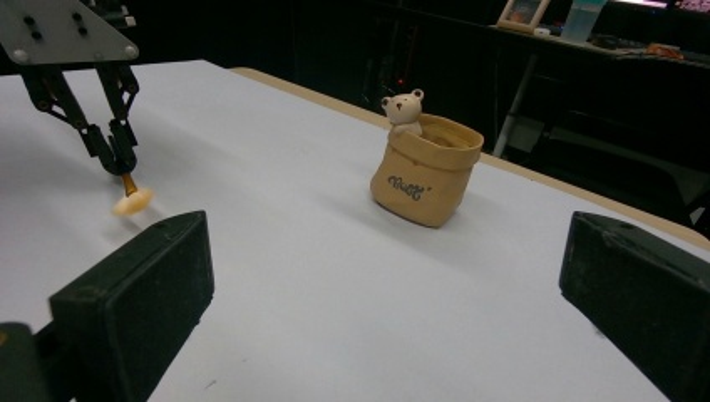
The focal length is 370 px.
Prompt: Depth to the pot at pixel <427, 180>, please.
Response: 29.4 cm

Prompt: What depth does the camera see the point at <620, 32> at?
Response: 131.3 cm

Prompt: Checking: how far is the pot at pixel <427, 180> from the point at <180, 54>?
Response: 144.2 cm

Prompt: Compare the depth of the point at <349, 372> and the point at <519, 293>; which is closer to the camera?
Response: the point at <349, 372>

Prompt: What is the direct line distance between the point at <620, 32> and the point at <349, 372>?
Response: 163.8 cm

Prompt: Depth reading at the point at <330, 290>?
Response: 24.2 cm

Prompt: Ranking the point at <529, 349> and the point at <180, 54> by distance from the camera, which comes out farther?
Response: the point at <180, 54>

